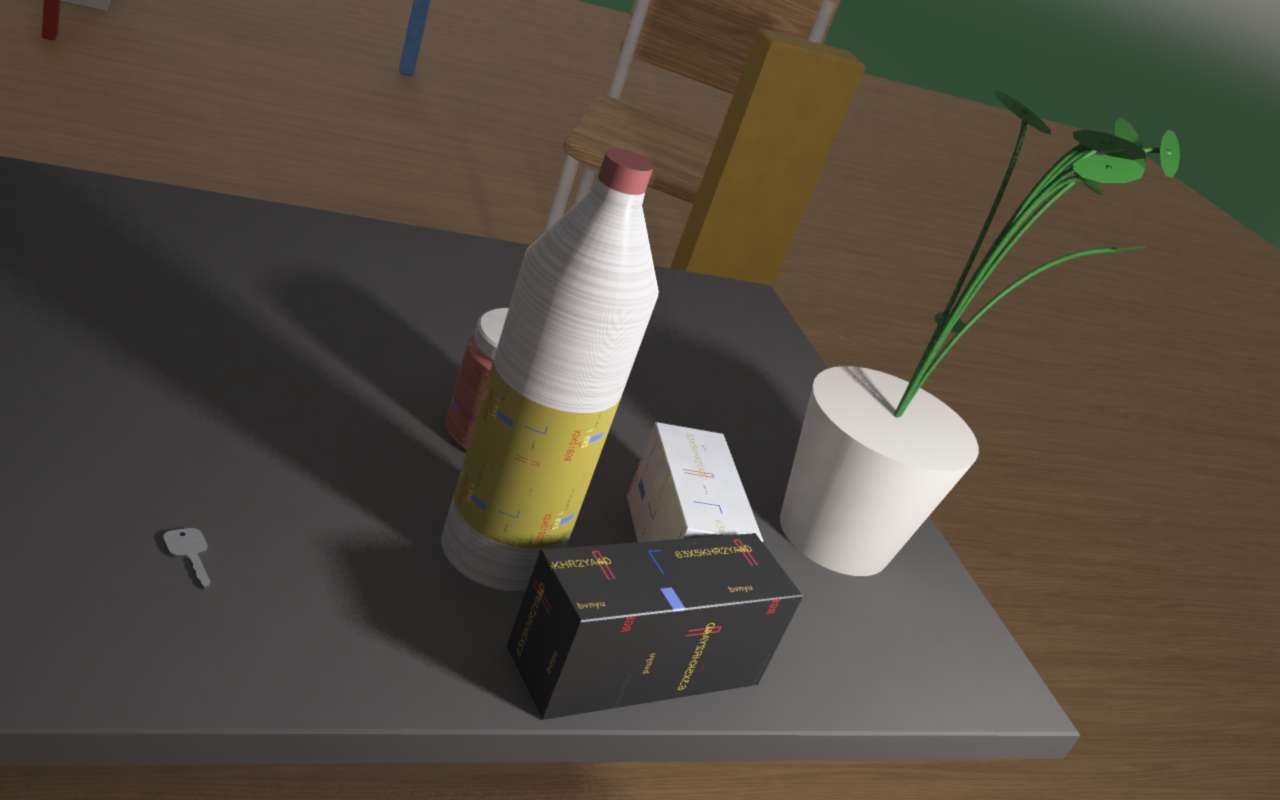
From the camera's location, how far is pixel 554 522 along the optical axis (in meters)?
0.813

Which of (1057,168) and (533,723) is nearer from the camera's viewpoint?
(533,723)

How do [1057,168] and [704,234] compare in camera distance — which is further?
[704,234]

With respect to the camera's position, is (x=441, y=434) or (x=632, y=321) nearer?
(x=632, y=321)

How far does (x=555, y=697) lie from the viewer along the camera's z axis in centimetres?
73.7

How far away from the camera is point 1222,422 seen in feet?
11.482

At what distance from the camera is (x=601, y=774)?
1.670 m

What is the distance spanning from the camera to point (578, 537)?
91.1 centimetres

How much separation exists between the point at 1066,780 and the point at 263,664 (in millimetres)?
1626

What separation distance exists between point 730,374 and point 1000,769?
1079 mm

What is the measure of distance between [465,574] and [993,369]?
8.866ft

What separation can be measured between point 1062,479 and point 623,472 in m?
2.136

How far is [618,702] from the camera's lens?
0.771 m

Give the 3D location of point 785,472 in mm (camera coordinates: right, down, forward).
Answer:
(132, 66, 1084)

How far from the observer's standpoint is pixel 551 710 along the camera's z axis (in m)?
0.743

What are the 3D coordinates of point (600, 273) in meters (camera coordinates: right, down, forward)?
(-0.024, -0.076, 0.717)

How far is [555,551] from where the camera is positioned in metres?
0.749
